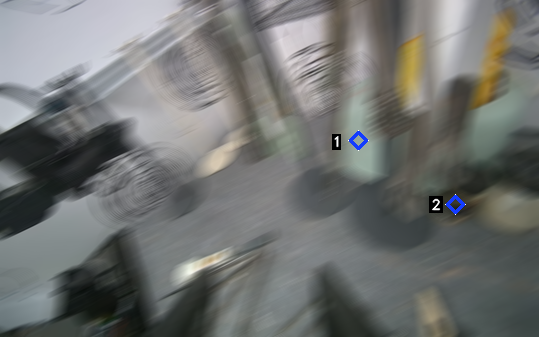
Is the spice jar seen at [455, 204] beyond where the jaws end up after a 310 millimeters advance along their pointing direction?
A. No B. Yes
A
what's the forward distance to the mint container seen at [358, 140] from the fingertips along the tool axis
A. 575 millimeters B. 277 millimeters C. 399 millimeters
B
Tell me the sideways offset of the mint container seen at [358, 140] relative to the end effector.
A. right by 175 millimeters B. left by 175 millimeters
A
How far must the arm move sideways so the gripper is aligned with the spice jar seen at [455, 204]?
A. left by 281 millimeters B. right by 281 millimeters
B
